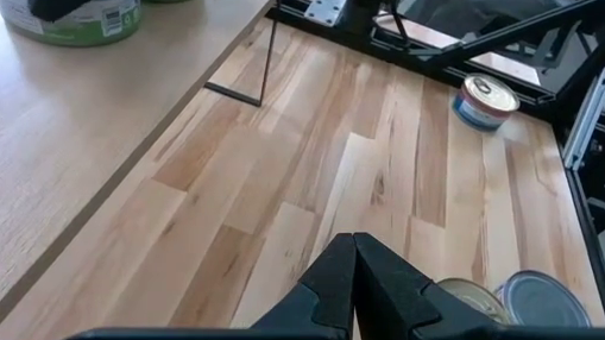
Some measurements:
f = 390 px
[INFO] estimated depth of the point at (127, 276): 314 millimetres
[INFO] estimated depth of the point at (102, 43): 261 millimetres
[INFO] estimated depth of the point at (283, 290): 333 millimetres
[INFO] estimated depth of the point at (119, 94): 239 millimetres
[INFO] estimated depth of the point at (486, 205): 460 millimetres
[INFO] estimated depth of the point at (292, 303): 65 millimetres
